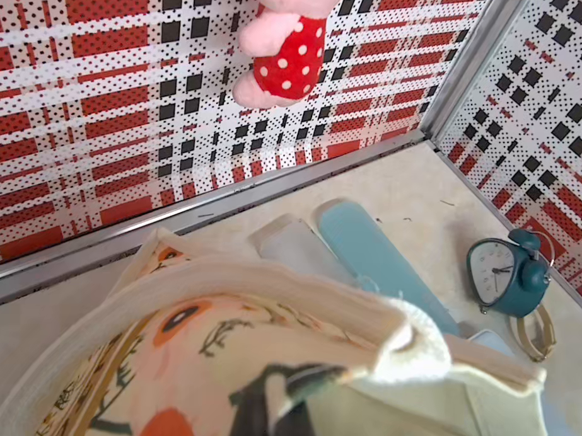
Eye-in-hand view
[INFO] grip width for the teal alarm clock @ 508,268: 9.2 cm
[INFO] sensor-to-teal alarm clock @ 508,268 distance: 52.9 cm
